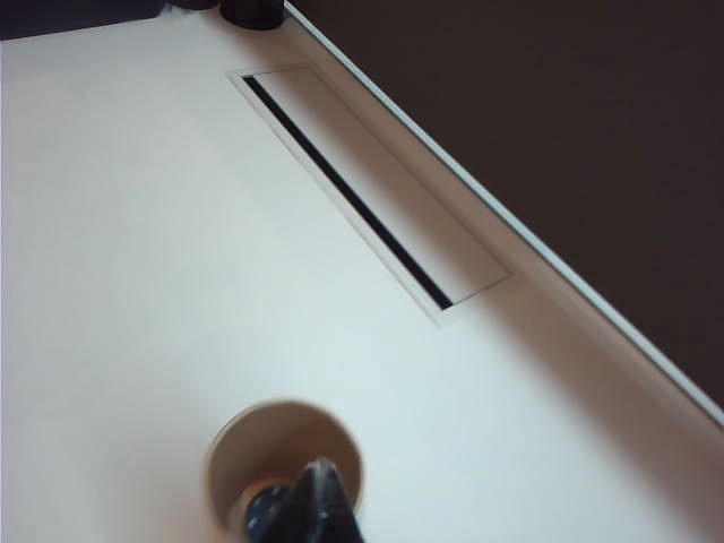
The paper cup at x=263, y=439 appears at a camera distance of twenty-seven centimetres.
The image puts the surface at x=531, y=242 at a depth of fifty-two centimetres.
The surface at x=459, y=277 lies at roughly forty-six centimetres from the camera.
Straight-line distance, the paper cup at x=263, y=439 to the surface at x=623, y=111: thirty-four centimetres.
